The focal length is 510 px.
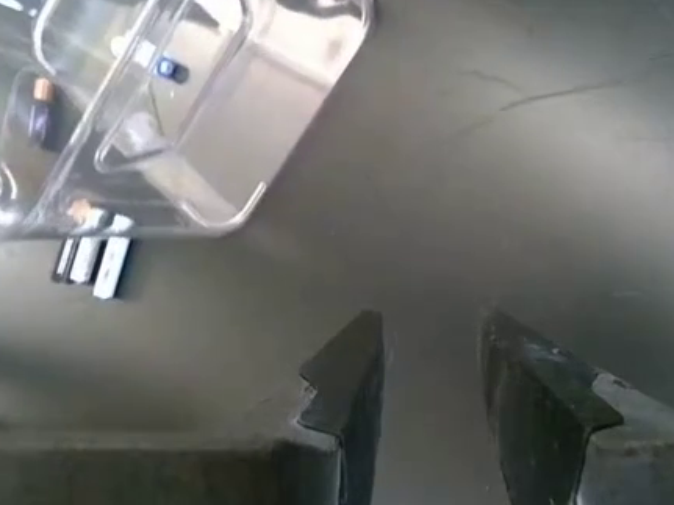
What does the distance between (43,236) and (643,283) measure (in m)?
0.207

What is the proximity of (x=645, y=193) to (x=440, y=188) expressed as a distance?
76mm

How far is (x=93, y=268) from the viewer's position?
30.2 cm

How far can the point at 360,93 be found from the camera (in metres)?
0.230

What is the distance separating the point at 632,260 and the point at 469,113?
0.085m

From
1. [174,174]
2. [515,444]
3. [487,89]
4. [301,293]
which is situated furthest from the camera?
[174,174]

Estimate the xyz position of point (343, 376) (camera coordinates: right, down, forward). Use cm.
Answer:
(0.1, 1.8, 7.5)

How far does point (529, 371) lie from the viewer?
7.3cm

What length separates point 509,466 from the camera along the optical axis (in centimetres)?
8.5

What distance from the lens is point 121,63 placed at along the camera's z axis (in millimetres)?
148

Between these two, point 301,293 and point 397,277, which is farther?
point 301,293

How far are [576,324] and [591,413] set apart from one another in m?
0.132

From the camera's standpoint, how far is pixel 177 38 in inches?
11.33

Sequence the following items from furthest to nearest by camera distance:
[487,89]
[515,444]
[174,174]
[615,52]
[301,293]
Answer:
1. [174,174]
2. [301,293]
3. [487,89]
4. [615,52]
5. [515,444]

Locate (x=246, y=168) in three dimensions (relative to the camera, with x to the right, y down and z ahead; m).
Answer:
(-0.045, -0.042, 0.257)

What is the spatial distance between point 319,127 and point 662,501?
216 mm

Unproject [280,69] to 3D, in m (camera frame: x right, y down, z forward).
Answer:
(-0.027, -0.090, 0.253)

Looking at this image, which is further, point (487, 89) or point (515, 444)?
point (487, 89)

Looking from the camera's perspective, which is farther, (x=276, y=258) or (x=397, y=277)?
(x=276, y=258)

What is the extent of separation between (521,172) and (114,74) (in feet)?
0.470

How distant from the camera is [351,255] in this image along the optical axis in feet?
0.742

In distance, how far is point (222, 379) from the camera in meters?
0.256

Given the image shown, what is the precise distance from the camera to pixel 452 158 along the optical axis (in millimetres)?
207
